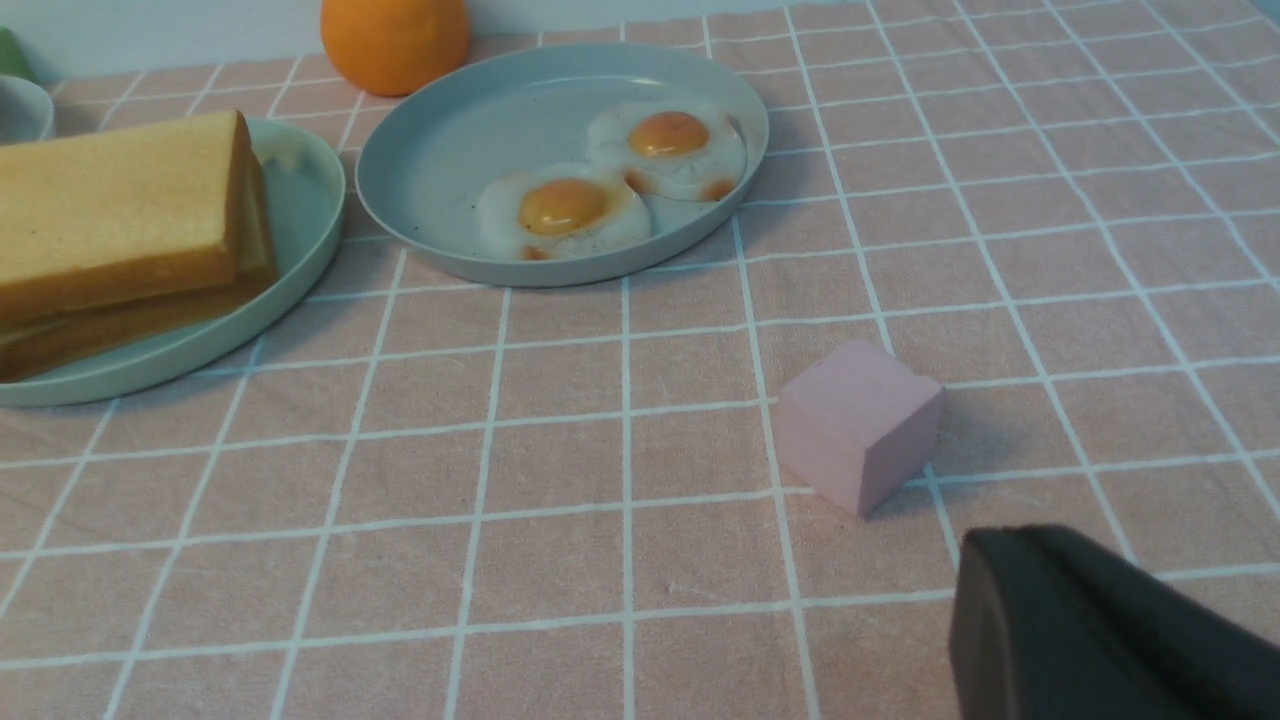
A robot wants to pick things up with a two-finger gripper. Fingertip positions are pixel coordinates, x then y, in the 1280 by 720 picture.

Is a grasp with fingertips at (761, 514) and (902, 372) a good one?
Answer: Yes

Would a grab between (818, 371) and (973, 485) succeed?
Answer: Yes

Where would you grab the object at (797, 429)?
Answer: [[759, 388], [978, 515]]

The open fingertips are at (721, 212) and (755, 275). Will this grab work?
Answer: No

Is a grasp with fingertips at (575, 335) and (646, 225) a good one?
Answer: Yes

